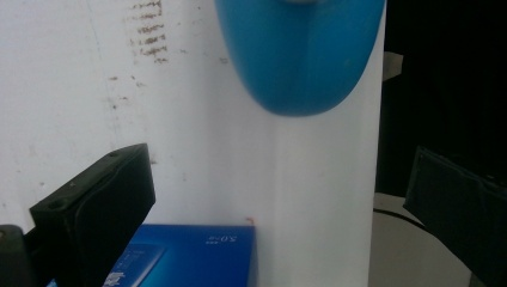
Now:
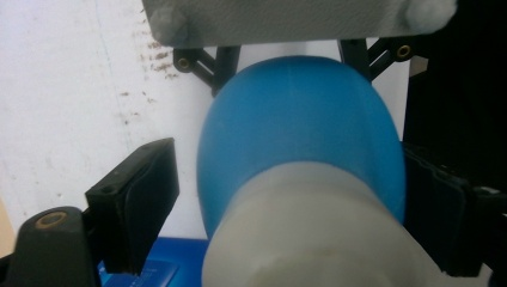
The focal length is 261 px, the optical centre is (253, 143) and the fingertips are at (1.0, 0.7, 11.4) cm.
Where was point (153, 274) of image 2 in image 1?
[141, 255]
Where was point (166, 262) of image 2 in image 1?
[153, 245]
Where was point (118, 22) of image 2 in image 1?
[109, 7]
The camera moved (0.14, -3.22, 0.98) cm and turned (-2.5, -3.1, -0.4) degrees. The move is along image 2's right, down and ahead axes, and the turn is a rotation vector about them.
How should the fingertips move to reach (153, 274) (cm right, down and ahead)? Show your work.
Match in image 1: (141, 255)
Lens distortion: small
With the camera's turn undone = (141, 255) rotated by (2.5, 3.1, 0.4) degrees = (158, 239)
Disparity in y = 239 - 274 = -35 px
Pixels from centre = 239 - 143 = 96 px
Depth = (focal length * move down - pixels from centre * move ahead) / disparity = (261 * (-3.22) - 96 * 0.98) / (-35) = (-840.42 - 94.08) / (-35) = -934.5 / (-35) = 26.7 cm
Right of the camera ≈ -10.4 cm
Down from the camera ≈ 13.5 cm
From the fingertips = (right, down, depth) - fingertips = (-10.4, 13.5, 26.7) - (1.0, 0.7, 11.4) = (-11.4, 12.8, 15.3) cm
Would closing now pinch that exact spot? no
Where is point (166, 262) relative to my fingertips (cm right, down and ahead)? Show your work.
Match in image 1: (153, 245)
Lens distortion: small
With the camera's turn undone = (153, 245) rotated by (2.5, 3.1, 0.4) degrees = (170, 230)
Disparity in y = 230 - 262 = -32 px
Pixels from centre = 230 - 143 = 87 px
Depth = (focal length * move down - pixels from centre * move ahead) / disparity = (261 * (-3.22) - 87 * 0.98) / (-32) = (-840.42 - 85.26) / (-32) = -925.68 / (-32) = 28.9 cm
Right of the camera = (x - centre x) * depth / focal length = (166 - 253) * 28.9 / 261 = -9.6 cm
Down from the camera = (y - centre y) * depth / focal length = (262 - 143) * 28.9 / 261 = 13.2 cm
From the fingertips = (right, down, depth) - fingertips = (-9.6, 13.2, 28.9) - (1.0, 0.7, 11.4) = (-10.6, 12.5, 17.5) cm
Would closing now pinch that exact spot? no
